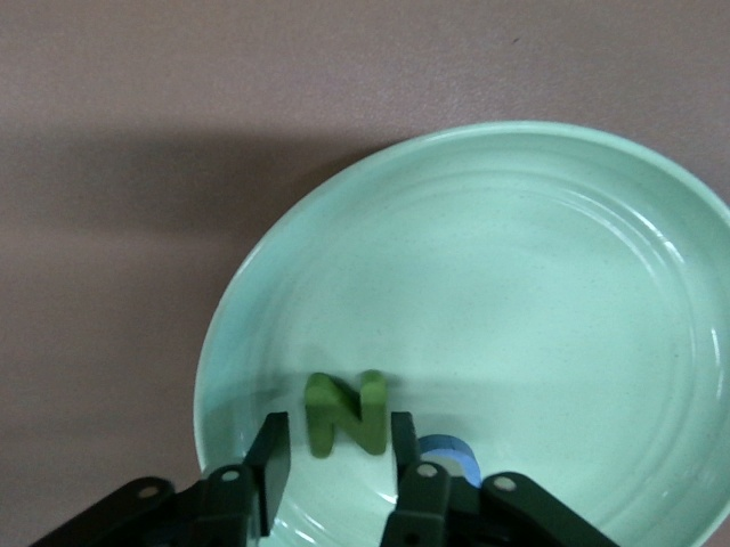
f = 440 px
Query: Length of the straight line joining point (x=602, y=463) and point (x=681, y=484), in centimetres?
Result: 2.8
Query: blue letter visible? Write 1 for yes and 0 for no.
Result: 1
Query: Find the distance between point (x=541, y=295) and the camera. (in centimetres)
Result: 15.8
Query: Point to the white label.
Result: not in view
